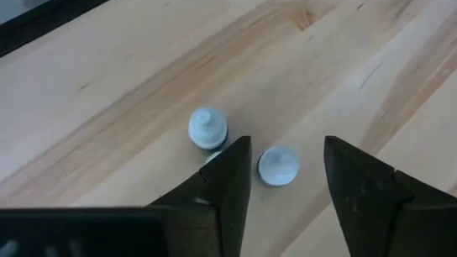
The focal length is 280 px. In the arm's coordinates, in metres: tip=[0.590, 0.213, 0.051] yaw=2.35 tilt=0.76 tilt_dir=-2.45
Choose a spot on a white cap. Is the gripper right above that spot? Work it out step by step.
White cap: pixel (207, 126)
Spot straight below the gripper: (289, 156)
Error right in the image ≈ -0.034 m
Error up in the image ≈ 0.011 m
Image right, in the arm's axes = (cos(yaw), sin(yaw)) = (cos(2.35), sin(2.35)) = (-0.703, 0.711)
Image up, in the arm's axes = (-sin(yaw), cos(yaw)) = (-0.711, -0.703)
Move = error right × image right + error up × image up = -0.034 × (-0.703, 0.711) + 0.011 × (-0.711, -0.703) = (0.016, -0.032) m
Goal = tip + move = (0.590, 0.213) + (0.016, -0.032) = (0.606, 0.181) m
Distance to move = √(0.016² + (-0.032)²) = 0.036 m
Lined up (within 0.02 m)? 0.036 ≥ 0.02, so no
